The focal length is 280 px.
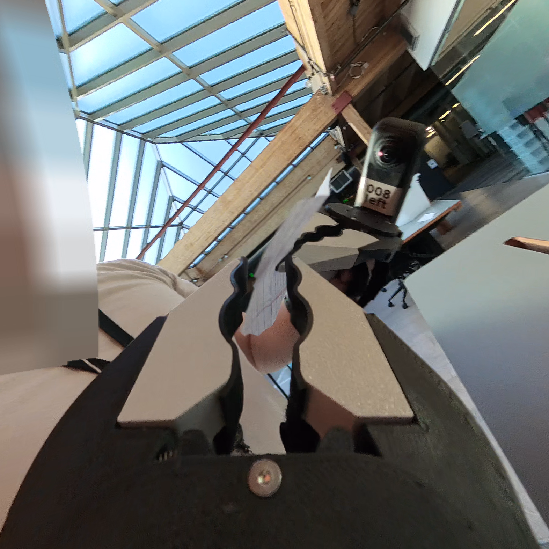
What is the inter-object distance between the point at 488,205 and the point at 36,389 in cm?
599.8

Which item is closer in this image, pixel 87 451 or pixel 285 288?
pixel 87 451

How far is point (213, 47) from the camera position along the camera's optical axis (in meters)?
4.666

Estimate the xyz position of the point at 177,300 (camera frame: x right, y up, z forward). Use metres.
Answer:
(-0.134, -0.037, 0.383)

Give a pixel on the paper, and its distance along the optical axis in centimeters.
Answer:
(266, 300), 17.4 centimeters

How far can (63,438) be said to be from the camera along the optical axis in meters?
0.059

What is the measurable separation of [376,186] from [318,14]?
390.1 cm

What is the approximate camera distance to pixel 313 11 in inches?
117.21

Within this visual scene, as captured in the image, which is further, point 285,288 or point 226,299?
point 285,288

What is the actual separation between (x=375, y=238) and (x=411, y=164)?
0.070 m

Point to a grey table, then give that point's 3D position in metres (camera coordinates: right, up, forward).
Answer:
(515,309), at (0.257, -0.039, 0.305)

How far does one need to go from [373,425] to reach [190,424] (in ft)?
0.136

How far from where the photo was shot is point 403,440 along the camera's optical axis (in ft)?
0.193

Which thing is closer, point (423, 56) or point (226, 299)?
point (226, 299)

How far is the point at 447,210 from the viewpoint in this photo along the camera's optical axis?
2621mm

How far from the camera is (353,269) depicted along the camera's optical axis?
0.237 meters

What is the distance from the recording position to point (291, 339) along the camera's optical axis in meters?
0.369

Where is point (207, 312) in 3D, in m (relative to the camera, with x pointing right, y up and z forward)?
(-0.023, -0.013, 0.095)

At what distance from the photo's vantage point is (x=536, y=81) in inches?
125.05
